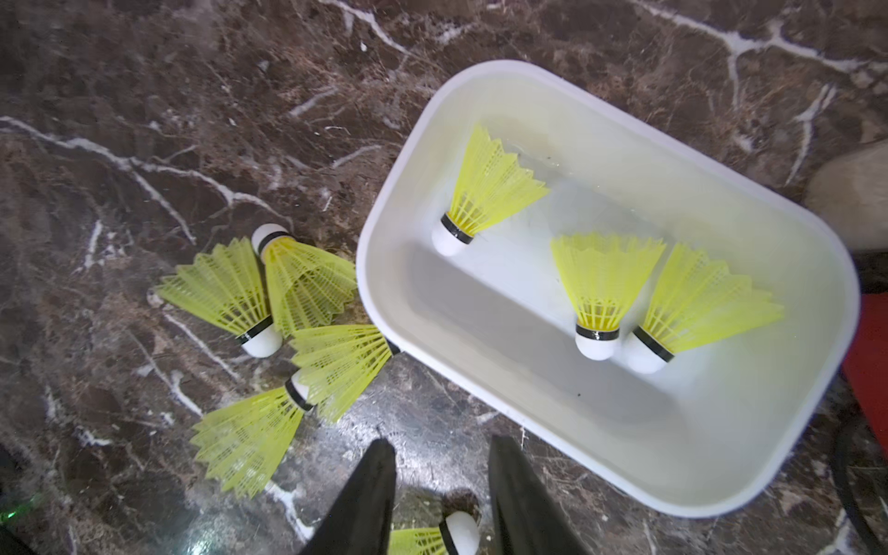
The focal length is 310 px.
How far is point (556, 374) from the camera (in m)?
0.23
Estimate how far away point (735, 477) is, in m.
0.16
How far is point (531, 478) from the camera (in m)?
0.07
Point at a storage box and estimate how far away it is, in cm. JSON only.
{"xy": [552, 393], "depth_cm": 22.6}
